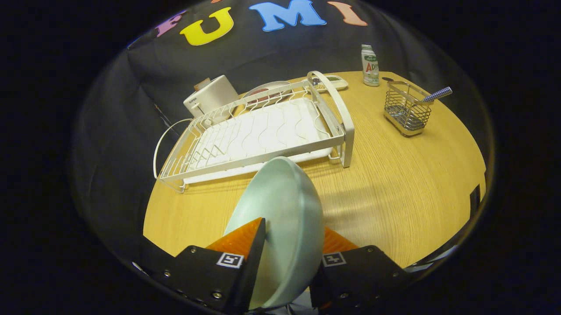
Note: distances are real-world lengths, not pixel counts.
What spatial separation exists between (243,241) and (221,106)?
0.432m

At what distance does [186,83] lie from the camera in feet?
1.856

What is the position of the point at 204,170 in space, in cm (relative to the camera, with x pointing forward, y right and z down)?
(24.1, -15.2, 1.6)

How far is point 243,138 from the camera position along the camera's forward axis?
0.364 metres

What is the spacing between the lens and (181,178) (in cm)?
26.3

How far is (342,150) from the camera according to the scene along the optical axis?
0.734 feet

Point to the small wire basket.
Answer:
(405, 109)

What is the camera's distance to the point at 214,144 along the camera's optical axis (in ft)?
1.265

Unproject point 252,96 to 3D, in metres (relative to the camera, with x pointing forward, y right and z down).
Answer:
(0.353, -0.090, -0.212)

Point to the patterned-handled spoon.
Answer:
(436, 95)

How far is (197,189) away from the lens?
30.8 cm

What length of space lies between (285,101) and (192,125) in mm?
318

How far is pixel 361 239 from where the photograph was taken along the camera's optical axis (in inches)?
5.64

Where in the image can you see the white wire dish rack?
[258, 131]

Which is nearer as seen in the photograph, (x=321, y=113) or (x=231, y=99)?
(x=321, y=113)

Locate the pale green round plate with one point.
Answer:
(280, 210)

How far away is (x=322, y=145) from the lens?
0.641 ft

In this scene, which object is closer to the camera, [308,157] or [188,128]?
[308,157]

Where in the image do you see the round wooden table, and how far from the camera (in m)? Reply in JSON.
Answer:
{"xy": [394, 183], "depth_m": 0.178}

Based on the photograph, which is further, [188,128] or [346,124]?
[188,128]

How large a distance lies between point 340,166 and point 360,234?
0.136m

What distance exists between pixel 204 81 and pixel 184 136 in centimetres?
29.8
